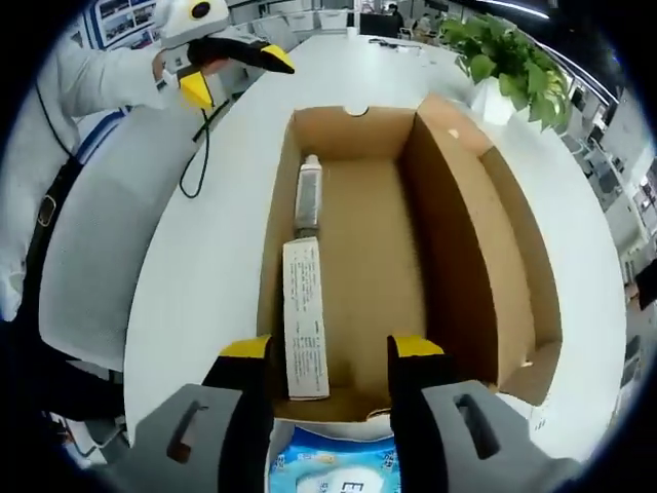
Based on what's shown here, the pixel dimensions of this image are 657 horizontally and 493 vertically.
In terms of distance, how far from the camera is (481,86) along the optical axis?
0.315m

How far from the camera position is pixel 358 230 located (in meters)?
0.239

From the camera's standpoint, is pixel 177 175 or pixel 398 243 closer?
pixel 398 243

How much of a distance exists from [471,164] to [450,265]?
160mm

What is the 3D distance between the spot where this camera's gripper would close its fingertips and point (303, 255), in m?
0.065

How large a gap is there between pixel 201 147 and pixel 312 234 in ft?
1.058

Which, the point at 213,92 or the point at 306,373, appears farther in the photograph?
the point at 213,92

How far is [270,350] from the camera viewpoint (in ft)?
0.305

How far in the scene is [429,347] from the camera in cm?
8.2

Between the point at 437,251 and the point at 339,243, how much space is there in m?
0.103

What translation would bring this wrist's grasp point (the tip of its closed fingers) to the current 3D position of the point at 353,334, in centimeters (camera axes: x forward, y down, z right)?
(6.2, 3.0, 1.1)

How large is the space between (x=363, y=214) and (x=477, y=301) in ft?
0.520

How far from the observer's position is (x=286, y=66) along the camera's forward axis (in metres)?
0.157

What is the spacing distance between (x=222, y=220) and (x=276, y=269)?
0.502 feet

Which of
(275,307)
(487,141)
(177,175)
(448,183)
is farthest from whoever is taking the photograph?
(177,175)

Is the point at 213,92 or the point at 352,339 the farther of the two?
the point at 213,92

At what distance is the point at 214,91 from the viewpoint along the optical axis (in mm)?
1678

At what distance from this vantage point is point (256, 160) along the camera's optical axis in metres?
0.308

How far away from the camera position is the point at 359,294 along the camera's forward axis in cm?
20.7

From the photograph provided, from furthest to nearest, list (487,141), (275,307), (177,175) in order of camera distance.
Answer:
(177,175), (487,141), (275,307)

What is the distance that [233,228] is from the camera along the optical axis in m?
0.252

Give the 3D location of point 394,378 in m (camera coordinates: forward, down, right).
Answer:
(0.075, 0.056, 0.027)

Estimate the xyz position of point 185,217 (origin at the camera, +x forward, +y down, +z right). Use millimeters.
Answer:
(266, -38, -213)

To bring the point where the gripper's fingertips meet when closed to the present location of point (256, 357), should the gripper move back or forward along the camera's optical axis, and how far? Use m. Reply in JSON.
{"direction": "back", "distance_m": 0.044}

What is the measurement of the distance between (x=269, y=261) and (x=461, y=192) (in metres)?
0.162

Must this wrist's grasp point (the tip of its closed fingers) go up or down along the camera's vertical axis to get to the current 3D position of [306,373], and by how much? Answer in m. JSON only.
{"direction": "down", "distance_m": 0.029}

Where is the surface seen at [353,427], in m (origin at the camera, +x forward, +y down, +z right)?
(0.148, 0.174, 0.022)
